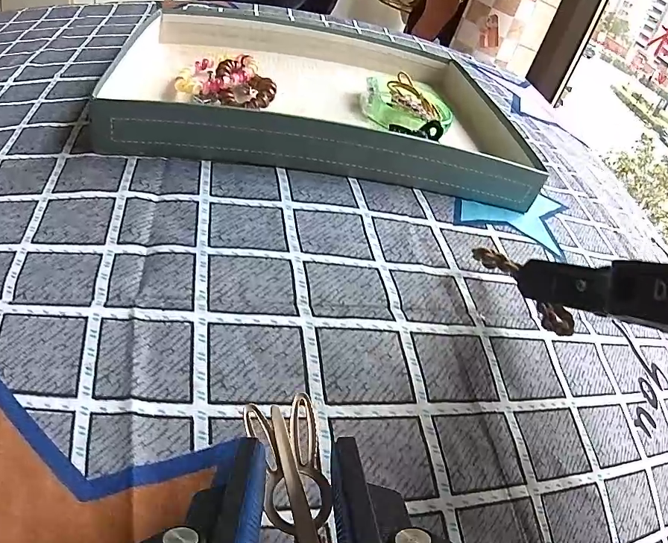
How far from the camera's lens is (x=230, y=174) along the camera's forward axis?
25.2 cm

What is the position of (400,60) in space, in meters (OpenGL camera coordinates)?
(0.070, 0.216, -0.430)

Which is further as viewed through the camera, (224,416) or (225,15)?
(225,15)

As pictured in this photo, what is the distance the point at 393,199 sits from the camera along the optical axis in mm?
274

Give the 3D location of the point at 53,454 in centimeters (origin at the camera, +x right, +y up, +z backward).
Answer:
(-9.4, -5.9, -12.4)

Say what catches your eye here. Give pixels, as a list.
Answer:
- gold bunny-eared metal hair clip (294, 480)

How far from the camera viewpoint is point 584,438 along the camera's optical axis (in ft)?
0.62

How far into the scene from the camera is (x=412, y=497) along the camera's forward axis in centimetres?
15.0

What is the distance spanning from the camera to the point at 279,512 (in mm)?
134

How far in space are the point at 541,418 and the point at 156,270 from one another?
0.612 feet

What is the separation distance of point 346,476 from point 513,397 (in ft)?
0.41

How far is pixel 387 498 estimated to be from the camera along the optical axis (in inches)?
3.57

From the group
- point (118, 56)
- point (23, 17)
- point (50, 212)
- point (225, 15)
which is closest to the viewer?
point (50, 212)

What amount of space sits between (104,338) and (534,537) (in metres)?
0.19

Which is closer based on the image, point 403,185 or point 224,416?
point 224,416

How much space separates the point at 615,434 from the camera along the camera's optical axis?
0.20 m

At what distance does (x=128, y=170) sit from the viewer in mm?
235

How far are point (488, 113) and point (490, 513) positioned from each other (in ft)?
1.07
